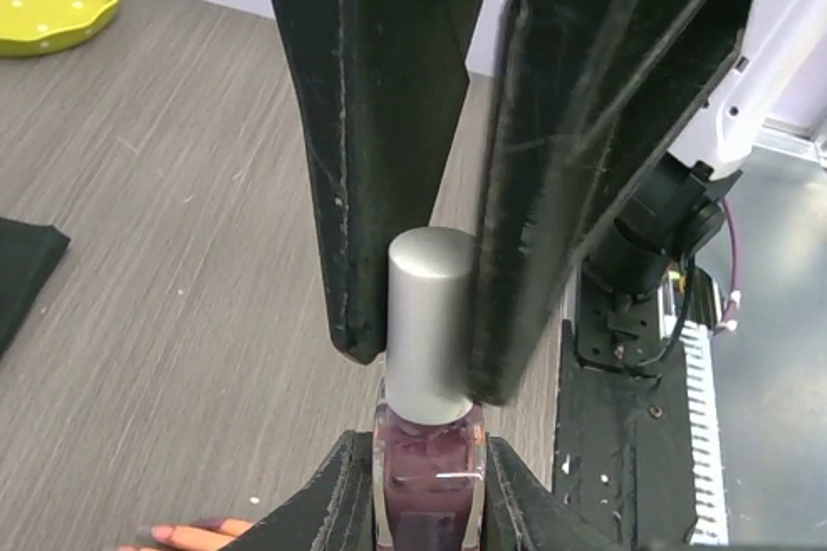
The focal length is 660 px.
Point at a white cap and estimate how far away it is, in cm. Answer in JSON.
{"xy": [430, 261], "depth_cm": 9.9}
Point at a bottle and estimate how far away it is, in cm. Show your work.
Position in the image: (430, 447)
Endpoints: (378, 409), (480, 409)
Span in the image = 480 - 378 = 102 px
Physical span ≈ 1.8 cm
Depth = focal length × physical span / span in the image = 660 × 1.8 / 102 = 11.6 cm
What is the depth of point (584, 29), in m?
0.074
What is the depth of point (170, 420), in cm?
42.7
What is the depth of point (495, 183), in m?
0.085
